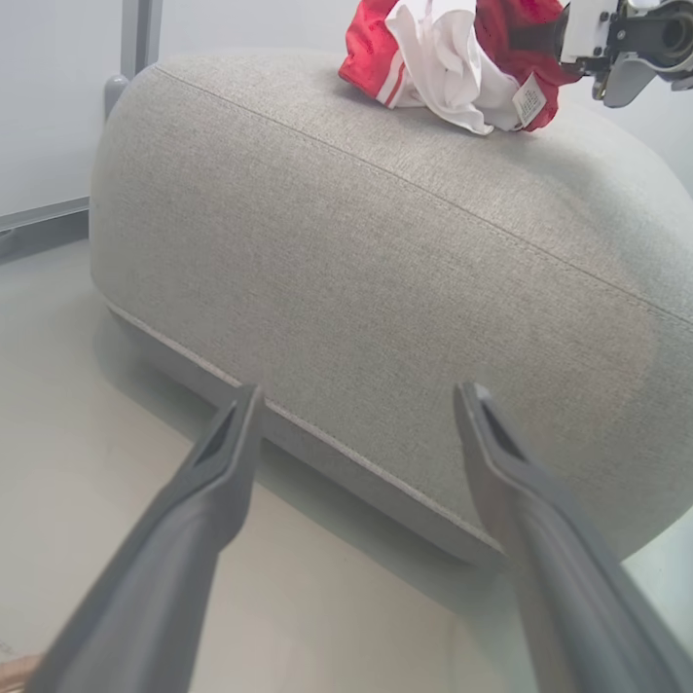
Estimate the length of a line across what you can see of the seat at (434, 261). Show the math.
True size ≈ 32.8 cm
Opposite edges: (307, 463), (516, 134)
Size in the image = √((516 - 307)² + (463 - 134)²) = 390 px
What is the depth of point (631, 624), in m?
0.05
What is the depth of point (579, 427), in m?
0.30
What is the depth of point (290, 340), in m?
0.37
